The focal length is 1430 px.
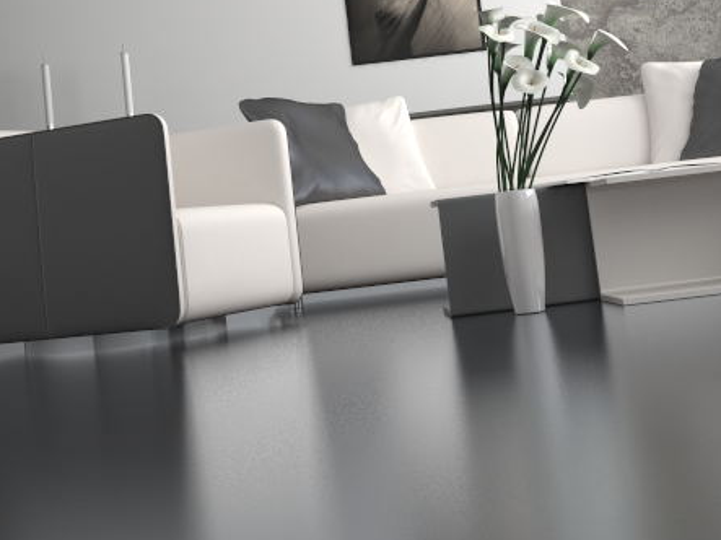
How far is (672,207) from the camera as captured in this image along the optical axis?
3854 millimetres

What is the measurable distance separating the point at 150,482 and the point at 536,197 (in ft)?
7.17

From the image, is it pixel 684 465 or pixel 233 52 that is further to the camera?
pixel 233 52

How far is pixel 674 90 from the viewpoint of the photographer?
5.96 metres

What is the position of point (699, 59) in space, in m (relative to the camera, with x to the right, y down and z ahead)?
(1.93, -1.19, 8.06)

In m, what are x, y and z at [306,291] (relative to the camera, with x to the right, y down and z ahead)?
(-0.20, 0.07, 5.41)

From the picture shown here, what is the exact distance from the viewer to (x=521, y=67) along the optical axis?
140 inches

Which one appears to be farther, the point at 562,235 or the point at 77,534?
the point at 562,235

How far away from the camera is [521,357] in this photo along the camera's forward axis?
8.49 ft

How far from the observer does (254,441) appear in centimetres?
189

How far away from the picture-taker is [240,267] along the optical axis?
14.5 feet

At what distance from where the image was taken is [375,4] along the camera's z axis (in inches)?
307

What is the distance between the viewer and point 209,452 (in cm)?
184

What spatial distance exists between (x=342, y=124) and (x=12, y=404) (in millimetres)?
3155

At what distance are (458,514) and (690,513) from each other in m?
0.20

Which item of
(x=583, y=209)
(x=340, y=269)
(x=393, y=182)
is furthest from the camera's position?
(x=393, y=182)

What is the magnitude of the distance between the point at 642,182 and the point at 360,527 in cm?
273

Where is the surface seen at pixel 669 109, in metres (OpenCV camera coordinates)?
(1.29, -0.66, 5.93)

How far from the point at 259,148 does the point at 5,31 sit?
3.61 meters

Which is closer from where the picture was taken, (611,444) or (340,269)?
(611,444)

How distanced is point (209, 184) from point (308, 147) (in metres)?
0.81

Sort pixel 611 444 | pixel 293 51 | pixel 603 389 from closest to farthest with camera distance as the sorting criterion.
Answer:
pixel 611 444 → pixel 603 389 → pixel 293 51

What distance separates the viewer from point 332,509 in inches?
53.7
